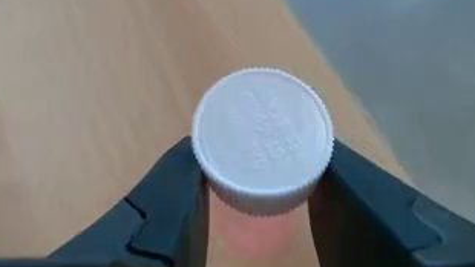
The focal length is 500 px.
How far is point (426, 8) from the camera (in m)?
1.501
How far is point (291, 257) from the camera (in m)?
0.153
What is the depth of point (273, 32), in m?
0.196
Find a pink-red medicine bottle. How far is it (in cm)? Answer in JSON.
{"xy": [259, 161], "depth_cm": 8.7}
